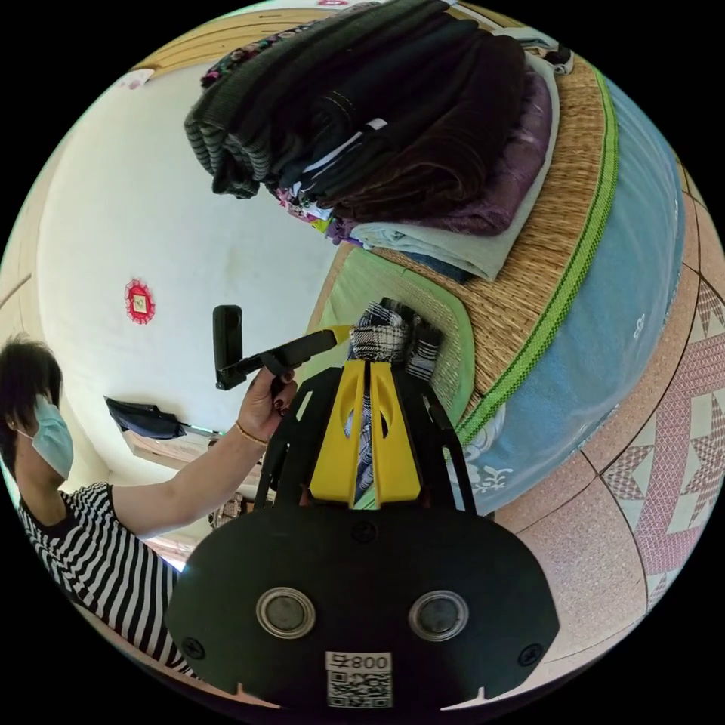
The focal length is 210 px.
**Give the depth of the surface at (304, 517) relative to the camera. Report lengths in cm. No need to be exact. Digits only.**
5

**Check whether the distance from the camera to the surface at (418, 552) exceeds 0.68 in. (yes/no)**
Yes.

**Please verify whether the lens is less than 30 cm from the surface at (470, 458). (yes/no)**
Yes.

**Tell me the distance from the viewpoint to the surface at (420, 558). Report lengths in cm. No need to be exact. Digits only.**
4

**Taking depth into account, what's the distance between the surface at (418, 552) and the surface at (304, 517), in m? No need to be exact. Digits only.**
0.03

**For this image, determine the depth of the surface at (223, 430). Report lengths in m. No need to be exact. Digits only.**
1.61

